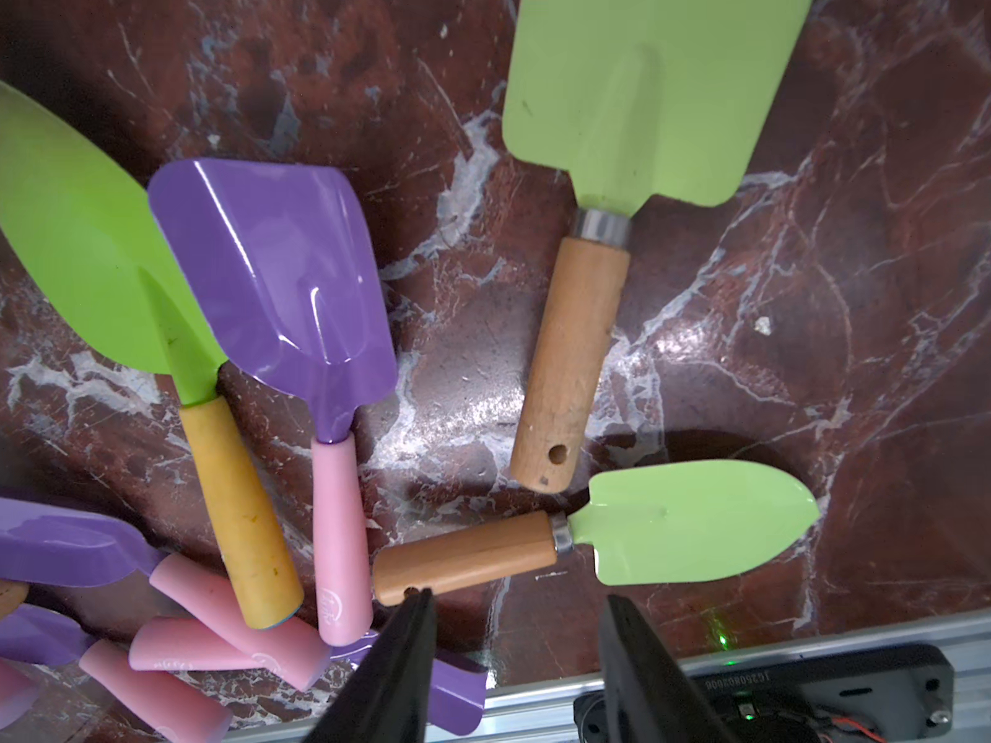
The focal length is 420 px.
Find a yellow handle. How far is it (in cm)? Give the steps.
Position in the image: (249, 535)
Edge pixels: (201, 403), (280, 622)
Span in the image = √((280 − 201)² + (622 − 403)²) = 233 px
Real span ≈ 9.9 cm
Depth = focal length × real span / span in the image = 420 × 9.9 / 233 = 17.8 cm
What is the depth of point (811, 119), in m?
0.124
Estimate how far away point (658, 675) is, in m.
0.068
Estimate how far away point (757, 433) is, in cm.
17.2
